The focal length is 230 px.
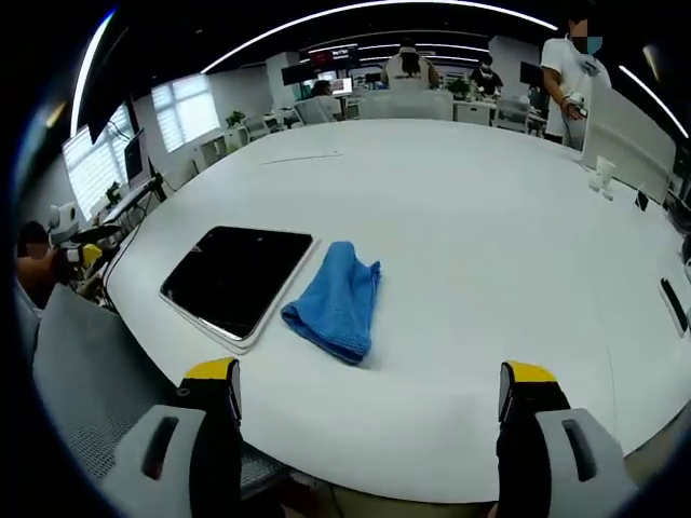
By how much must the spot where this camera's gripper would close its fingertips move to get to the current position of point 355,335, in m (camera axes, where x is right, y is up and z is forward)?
(-0.012, 0.004, 0.030)

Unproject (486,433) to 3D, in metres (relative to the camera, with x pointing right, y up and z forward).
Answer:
(0.090, -0.118, 0.106)

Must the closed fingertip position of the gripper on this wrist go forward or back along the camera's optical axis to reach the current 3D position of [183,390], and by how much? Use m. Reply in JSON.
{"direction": "back", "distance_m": 0.064}

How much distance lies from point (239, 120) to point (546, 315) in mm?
4569

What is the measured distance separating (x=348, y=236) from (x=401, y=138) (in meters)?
0.483

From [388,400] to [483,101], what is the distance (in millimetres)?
3635

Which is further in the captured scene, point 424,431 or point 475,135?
point 475,135

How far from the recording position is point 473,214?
280 mm

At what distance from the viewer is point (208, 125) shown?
125.48 inches

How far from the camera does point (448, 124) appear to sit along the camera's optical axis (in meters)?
0.734

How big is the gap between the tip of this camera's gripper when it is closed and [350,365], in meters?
0.044

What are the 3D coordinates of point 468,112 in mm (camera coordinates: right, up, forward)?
(1519, 2065, 2324)

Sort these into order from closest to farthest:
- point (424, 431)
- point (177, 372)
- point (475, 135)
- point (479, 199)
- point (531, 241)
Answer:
point (424, 431), point (177, 372), point (531, 241), point (479, 199), point (475, 135)

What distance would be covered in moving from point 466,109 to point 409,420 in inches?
134.86

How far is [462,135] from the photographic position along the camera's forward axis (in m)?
0.594

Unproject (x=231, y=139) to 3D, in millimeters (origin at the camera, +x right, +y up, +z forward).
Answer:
(-2131, 2123, 3032)

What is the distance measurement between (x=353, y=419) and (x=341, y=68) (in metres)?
4.075

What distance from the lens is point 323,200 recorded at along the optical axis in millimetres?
351

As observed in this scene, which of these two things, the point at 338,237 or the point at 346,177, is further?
the point at 346,177

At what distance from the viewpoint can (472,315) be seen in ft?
0.581

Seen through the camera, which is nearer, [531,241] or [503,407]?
[503,407]

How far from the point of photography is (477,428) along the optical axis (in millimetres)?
110

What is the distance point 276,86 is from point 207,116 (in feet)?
5.247

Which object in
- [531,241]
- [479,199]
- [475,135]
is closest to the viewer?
[531,241]

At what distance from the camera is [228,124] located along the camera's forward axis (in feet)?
10.299

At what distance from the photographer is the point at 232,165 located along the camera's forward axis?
2.196 ft

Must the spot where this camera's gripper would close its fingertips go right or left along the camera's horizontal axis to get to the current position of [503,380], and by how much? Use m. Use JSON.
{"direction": "right", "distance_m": 0.063}
